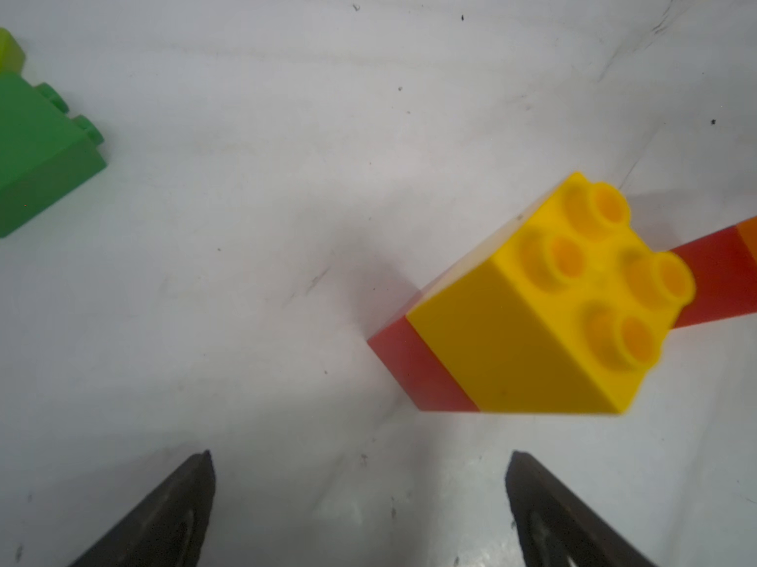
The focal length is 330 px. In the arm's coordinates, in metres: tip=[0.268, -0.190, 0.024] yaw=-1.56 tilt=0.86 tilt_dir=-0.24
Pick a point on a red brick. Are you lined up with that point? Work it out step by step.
Red brick: at (432, 373)
Spot straight below the gripper: (350, 466)
Gap right in the picture ≈ 0.015 m
Gap up in the picture ≈ 0.025 m
Picture right, in the arm's axes = (cos(yaw), sin(yaw)) = (cos(-1.56), sin(-1.56)) = (0.011, -1.000)
Picture up, in the arm's axes = (-sin(yaw), cos(yaw)) = (1.000, 0.011)
Move = gap right · picture right + gap up · picture up = 0.015 · (0.011, -1.000) + 0.025 · (1.000, 0.011) = (0.025, -0.015) m
Goal = tip + move = (0.268, -0.190) + (0.025, -0.015) = (0.293, -0.205) m
Distance to move = √(0.025² + (-0.015)²) = 0.029 m
Lined up (within 0.02 m)? 0.029 ≥ 0.02, so no
